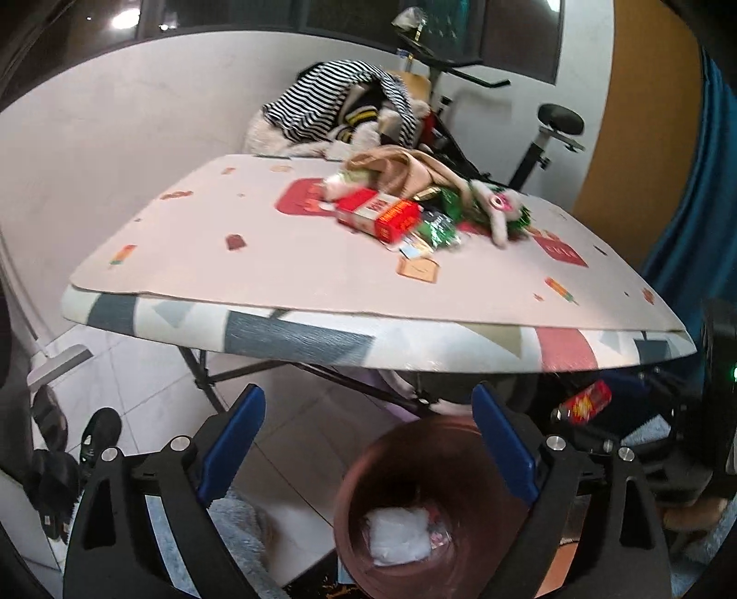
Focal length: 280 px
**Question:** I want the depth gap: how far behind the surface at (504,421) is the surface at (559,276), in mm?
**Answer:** 233 millimetres

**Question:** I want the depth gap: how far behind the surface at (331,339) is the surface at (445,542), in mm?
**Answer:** 163 millimetres

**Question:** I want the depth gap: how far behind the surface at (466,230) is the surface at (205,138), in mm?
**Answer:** 446 millimetres

